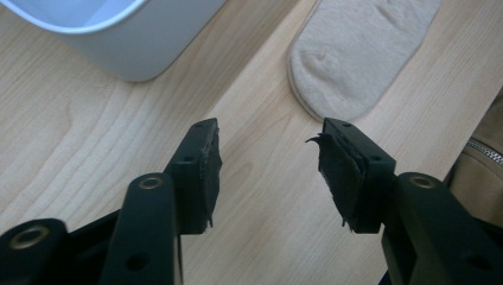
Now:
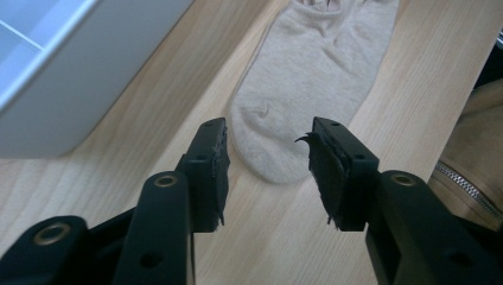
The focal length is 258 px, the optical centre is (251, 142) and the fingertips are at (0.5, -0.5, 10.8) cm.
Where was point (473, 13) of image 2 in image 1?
out of view
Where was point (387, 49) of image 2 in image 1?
[438, 10]
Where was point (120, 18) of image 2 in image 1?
out of view
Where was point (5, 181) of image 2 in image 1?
[98, 103]
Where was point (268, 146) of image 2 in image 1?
[322, 89]
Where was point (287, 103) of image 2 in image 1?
[342, 50]
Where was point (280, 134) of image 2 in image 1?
[334, 76]
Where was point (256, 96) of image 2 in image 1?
[315, 43]
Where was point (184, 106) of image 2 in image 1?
[249, 50]
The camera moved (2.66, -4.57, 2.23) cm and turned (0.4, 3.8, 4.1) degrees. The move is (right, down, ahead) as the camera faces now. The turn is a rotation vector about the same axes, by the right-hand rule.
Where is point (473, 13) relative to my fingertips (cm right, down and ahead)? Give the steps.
Same point in image 1: out of view, so can't triangulate
Estimated depth ≈ 22.0 cm
Right of the camera ≈ 19.1 cm
Down from the camera ≈ -11.1 cm
Offset = (right, down, depth) - fingertips = (19.1, -11.1, 22.0) - (0.5, -0.5, 10.8) = (18.6, -10.6, 11.2) cm
Between the fingers? no
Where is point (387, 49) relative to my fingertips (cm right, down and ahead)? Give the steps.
Same point in image 1: (438, 10)
Lens distortion: small
Without the rotation = (438, 10) rotated by (-0.4, -3.8, -4.1) degrees = (403, 6)
Disparity in y = 6 - 49 = -43 px
Pixels from centre = 6 - 142 = -136 px
Depth = (focal length · move down - pixels from centre · move ahead) / disparity = (258 · (-4.57) - (-136) · 2.23) / (-43) = (-1179.06 - (-303.28)) / (-43) = -875.78 / (-43) = 20.4 cm
Right of the camera = (x - centre x) · depth / focal length = (387 - 251) · 20.4 / 258 = 10.8 cm
Down from the camera = (y - centre y) · depth / focal length = (49 - 142) · 20.4 / 258 = -7.4 cm
Offset = (right, down, depth) - fingertips = (10.8, -7.4, 20.4) - (0.5, -0.5, 10.8) = (10.3, -6.9, 9.6) cm
Between the fingers? no
